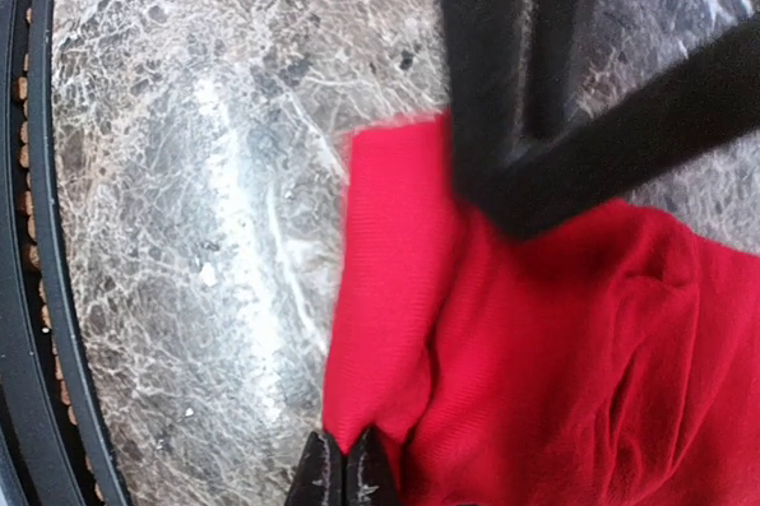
Q1. What forward advance puts the fingertips level with the red cloth seen at (x=560, y=381), in millimeters?
A1. ~8 millimeters

Q2. Give me the side offset to the red cloth seen at (x=560, y=381), measured from the fingertips. Use millimeters.
A2. 44 millimeters right

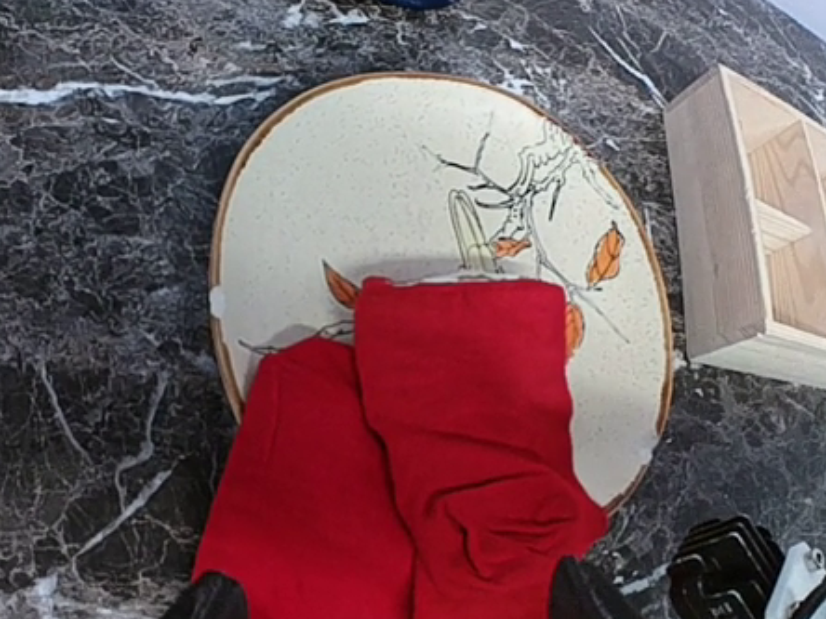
Q3. What forward advance puts the fingertips level with the red sock seen at (x=467, y=404), in millimeters?
A3. ~119 millimeters

Q4. Give me the side offset to the red sock seen at (x=467, y=404), measured from the fingertips. Use millimeters.
A4. 27 millimeters right

